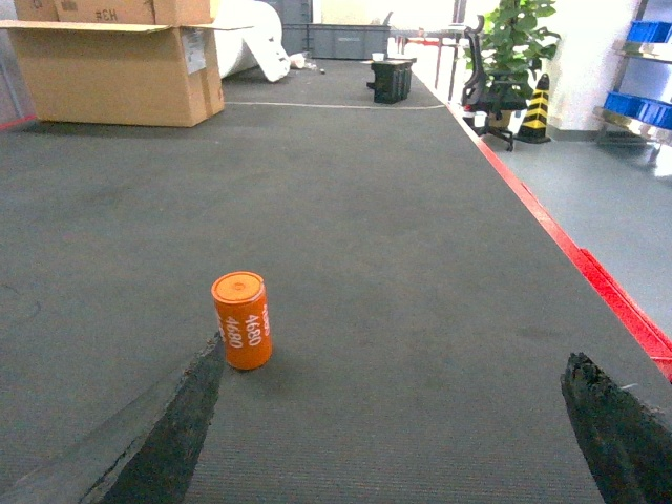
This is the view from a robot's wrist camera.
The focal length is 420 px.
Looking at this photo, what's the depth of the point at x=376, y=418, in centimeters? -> Its depth is about 34.6 cm.
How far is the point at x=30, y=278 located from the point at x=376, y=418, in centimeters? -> About 45.1 cm apart.
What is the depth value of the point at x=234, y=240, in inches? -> Close to 23.8 in.
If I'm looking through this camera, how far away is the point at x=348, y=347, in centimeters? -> Its depth is about 41.6 cm.
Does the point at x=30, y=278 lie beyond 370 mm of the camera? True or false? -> True.
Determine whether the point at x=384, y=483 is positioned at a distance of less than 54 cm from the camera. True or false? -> True.
